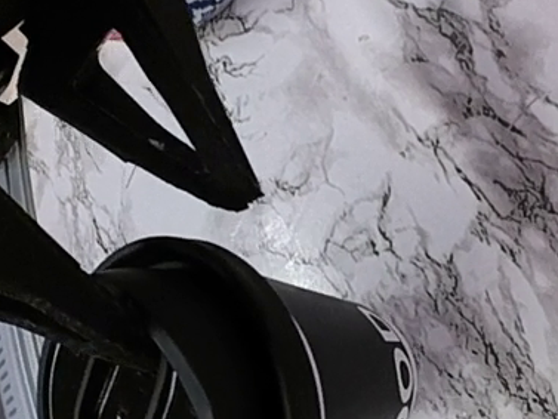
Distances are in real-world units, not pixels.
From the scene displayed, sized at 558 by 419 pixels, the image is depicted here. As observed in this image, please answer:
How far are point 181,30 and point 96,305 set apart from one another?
2.48 inches

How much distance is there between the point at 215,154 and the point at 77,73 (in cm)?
4.4

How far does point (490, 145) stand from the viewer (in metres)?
0.188

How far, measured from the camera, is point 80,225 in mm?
337

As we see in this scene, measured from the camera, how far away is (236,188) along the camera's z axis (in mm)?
132

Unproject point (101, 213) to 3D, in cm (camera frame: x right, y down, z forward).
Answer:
(-11.7, 0.2, 32.4)

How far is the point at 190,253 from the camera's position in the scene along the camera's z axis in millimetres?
116

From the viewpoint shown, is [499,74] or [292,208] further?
[292,208]

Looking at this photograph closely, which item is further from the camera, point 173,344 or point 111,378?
point 111,378

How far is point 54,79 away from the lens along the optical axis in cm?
13.1

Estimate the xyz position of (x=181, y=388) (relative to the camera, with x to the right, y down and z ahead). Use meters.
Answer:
(-0.021, 0.037, 0.101)

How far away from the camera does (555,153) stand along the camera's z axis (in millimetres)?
173

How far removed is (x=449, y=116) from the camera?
0.201 meters

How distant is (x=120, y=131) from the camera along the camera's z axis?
0.136m

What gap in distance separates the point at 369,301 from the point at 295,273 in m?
0.039

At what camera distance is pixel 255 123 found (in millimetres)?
259

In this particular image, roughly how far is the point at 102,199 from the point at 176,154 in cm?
21.0

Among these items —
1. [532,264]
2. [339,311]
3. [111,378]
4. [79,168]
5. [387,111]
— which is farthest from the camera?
[79,168]

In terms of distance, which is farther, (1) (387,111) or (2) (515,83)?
(1) (387,111)

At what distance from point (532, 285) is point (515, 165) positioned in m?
0.046

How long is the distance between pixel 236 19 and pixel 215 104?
0.185 meters

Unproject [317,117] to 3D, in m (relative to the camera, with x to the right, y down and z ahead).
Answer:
(0.018, -0.043, 0.238)

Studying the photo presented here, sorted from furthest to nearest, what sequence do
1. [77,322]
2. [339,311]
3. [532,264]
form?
1. [532,264]
2. [339,311]
3. [77,322]
